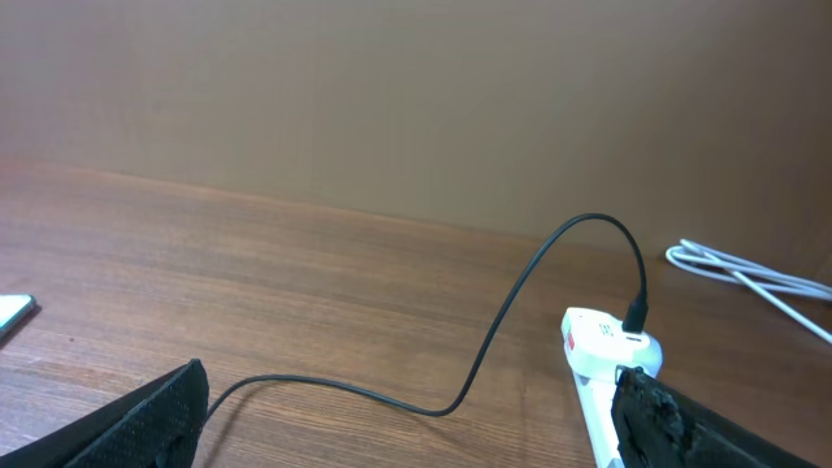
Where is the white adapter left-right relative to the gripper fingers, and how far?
145 mm right.

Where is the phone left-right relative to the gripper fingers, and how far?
334 mm left.

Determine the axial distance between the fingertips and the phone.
About 224 mm.

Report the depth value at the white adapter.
About 322 mm.

